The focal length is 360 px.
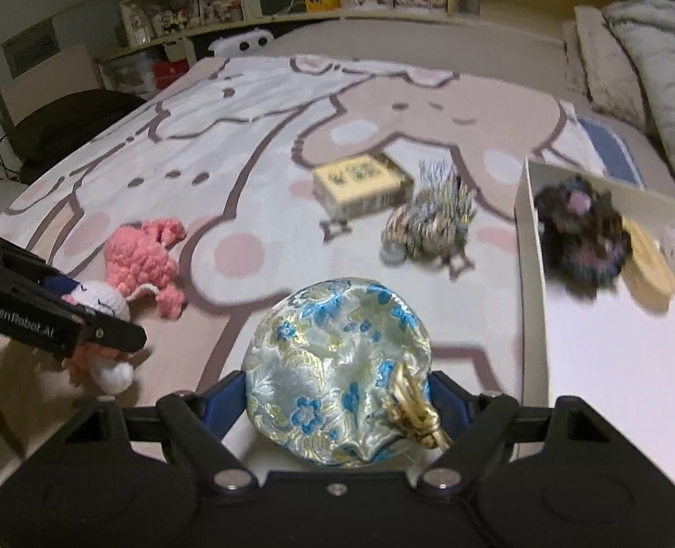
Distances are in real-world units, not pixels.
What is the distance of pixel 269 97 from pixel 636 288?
0.510 m

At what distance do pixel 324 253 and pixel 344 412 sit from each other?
0.540 feet

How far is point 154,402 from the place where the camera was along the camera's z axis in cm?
18.5

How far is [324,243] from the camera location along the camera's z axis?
0.275 meters

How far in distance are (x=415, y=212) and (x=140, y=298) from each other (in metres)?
0.215

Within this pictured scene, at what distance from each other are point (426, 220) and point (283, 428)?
17.9cm

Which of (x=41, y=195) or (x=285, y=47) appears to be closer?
(x=41, y=195)

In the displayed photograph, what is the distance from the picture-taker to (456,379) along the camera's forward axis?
193 millimetres

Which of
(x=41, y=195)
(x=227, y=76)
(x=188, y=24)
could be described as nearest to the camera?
(x=41, y=195)

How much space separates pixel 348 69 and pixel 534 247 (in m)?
0.482

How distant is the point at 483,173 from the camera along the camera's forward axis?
12.85 inches

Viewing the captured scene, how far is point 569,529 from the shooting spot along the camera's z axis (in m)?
0.035

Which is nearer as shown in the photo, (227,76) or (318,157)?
(318,157)

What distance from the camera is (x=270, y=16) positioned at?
1007 millimetres

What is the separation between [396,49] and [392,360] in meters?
0.747

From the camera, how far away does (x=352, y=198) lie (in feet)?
0.918

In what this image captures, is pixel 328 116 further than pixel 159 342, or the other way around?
pixel 328 116

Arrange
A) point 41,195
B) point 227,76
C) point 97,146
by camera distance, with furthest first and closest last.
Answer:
point 227,76 > point 97,146 > point 41,195

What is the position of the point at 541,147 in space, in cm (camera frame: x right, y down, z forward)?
(23.7, -15.0, 35.0)

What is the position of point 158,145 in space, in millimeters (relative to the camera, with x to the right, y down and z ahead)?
(-233, -169, 403)

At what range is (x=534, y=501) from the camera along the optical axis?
0.043m

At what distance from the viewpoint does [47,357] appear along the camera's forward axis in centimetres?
20.4

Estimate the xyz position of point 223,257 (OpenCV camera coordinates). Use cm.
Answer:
(-8.8, -1.3, 26.6)
